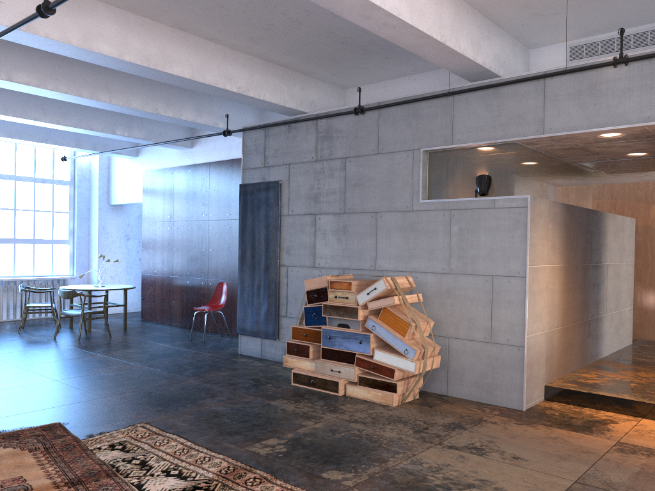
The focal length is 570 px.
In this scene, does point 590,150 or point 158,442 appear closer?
point 158,442

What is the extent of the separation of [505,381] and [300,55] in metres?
4.54

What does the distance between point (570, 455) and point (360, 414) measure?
6.25ft

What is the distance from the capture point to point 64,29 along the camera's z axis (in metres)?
5.31

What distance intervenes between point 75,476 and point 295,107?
5341mm

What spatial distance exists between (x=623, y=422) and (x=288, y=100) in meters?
5.48

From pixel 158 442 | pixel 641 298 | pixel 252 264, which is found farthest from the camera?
pixel 641 298

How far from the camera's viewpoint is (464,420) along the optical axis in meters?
5.29

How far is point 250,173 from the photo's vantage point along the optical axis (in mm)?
8241

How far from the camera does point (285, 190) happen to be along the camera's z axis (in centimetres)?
778

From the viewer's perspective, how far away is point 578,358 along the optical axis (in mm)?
6919

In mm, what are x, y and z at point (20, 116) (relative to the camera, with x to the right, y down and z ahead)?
(-4985, -2137, 8531)

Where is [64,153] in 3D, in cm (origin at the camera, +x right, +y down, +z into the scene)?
(-598, -217, 1182)

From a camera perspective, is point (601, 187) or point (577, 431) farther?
point (601, 187)

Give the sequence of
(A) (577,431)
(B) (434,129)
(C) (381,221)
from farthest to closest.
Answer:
1. (C) (381,221)
2. (B) (434,129)
3. (A) (577,431)

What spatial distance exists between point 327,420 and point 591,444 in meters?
2.26

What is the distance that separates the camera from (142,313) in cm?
1194

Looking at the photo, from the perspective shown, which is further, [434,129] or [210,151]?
[210,151]

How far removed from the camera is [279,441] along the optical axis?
4.62 metres

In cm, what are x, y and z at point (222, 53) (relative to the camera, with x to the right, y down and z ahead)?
(-154, -242, 671)

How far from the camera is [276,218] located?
785 centimetres

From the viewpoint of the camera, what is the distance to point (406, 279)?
607cm

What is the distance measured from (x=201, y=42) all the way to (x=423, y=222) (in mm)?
3273
